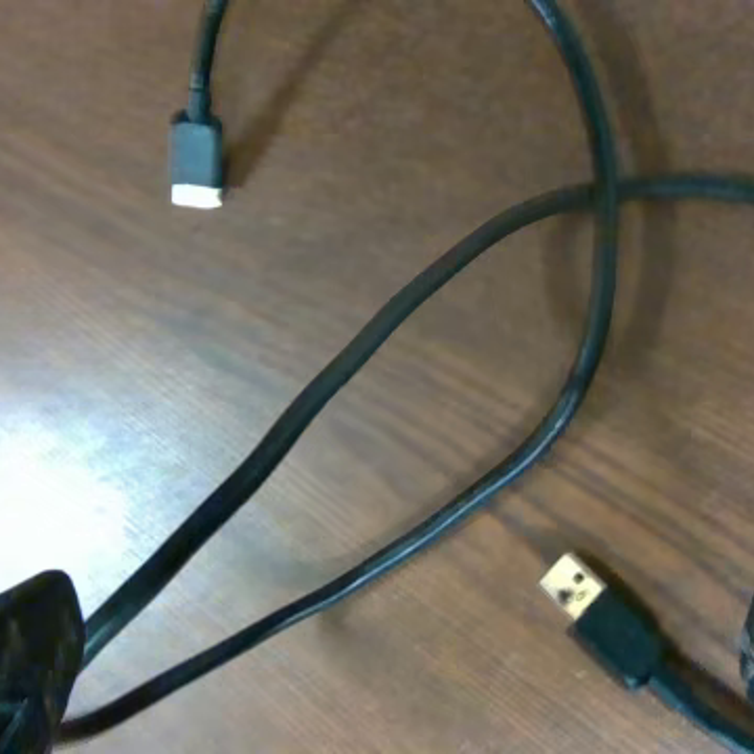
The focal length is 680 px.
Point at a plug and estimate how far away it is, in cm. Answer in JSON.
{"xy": [197, 132], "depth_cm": 20.8}
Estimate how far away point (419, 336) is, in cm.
18.9
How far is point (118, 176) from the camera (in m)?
0.232
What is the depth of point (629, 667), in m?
0.160
